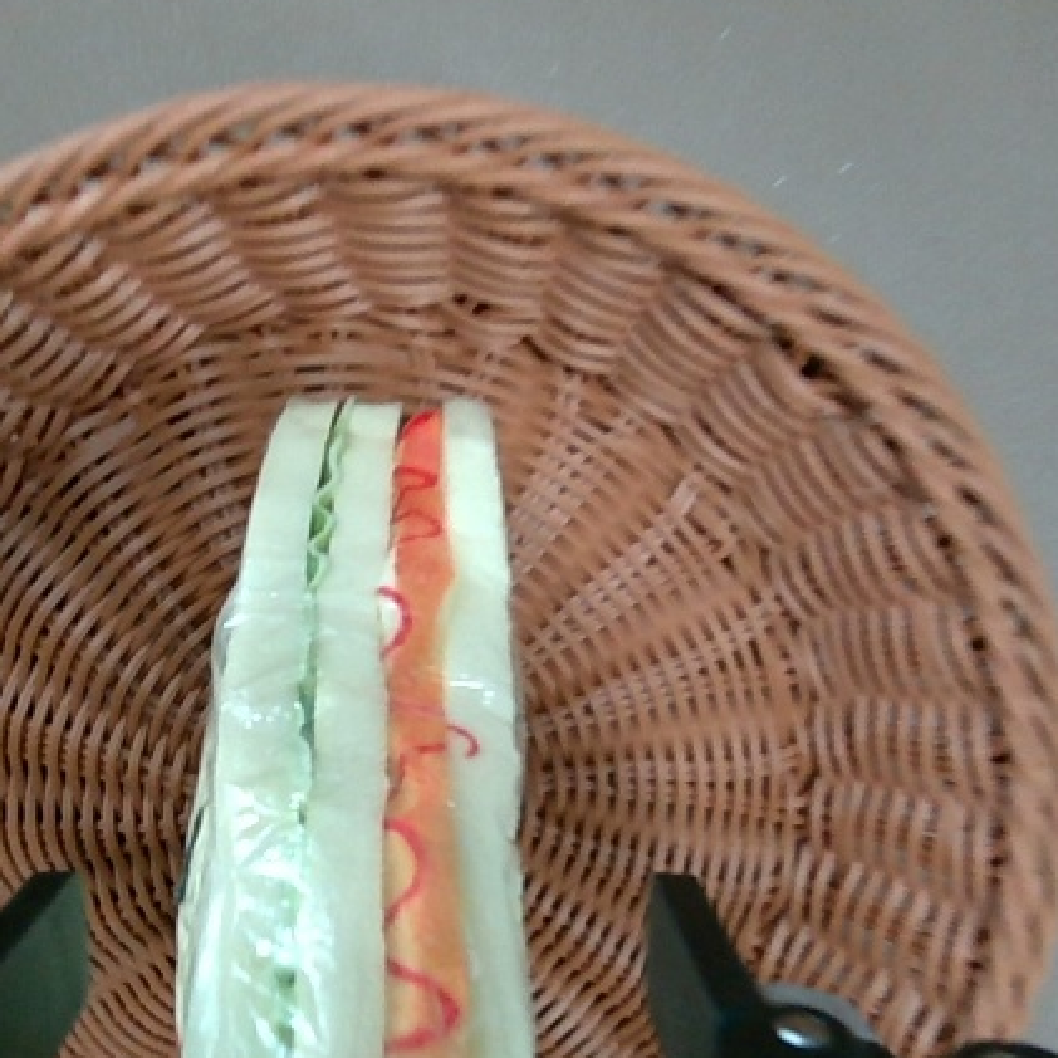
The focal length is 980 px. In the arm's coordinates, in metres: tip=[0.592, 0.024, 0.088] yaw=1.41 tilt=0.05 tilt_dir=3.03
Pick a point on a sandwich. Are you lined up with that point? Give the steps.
Sandwich: pixel (365, 792)
Spot straight below the gripper: (374, 890)
Offset right in the image ~ 0.000 m
Offset up in the image ~ 0.021 m
Image right, in the arm's axes = (cos(yaw), sin(yaw)) = (cos(1.41), sin(1.41)) = (0.160, 0.987)
Image up, in the arm's axes = (-sin(yaw), cos(yaw)) = (-0.987, 0.160)
Move = offset right * image right + offset up * image up = 0.000 * (0.160, 0.987) + 0.021 * (-0.987, 0.160) = (-0.021, 0.003) m
New position = tip + move = (0.592, 0.024) + (-0.021, 0.003) = (0.571, 0.027) m
Distance to move = sqrt((-0.021)**2 + 0.003**2) = 0.021 m
Lined up (within 0.02 m)? 0.021 >= 0.02, so no
